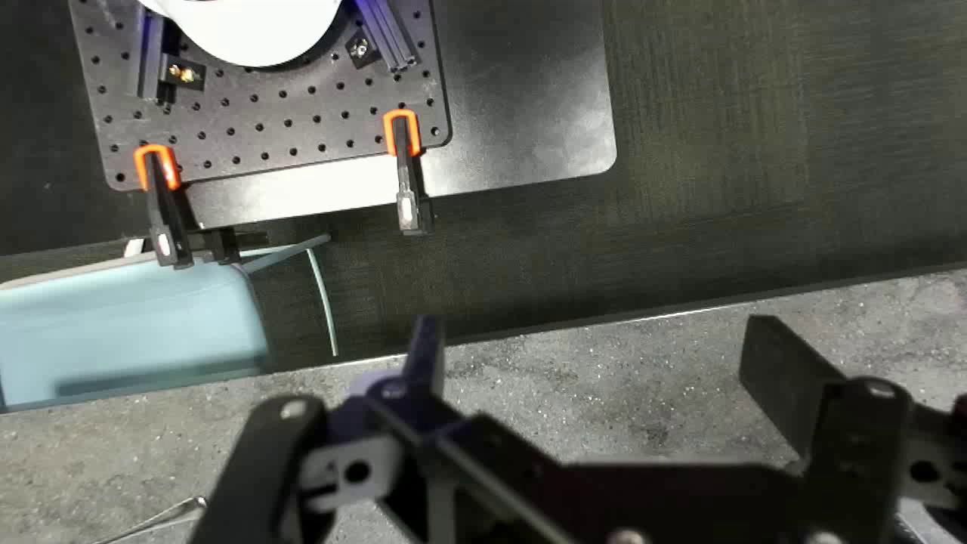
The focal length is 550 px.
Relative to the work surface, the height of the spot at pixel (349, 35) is zero centimetres.
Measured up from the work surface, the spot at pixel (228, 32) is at two centimetres.
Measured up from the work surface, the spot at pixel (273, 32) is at two centimetres.
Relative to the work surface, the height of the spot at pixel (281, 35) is two centimetres.
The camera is fifty centimetres above the work surface.
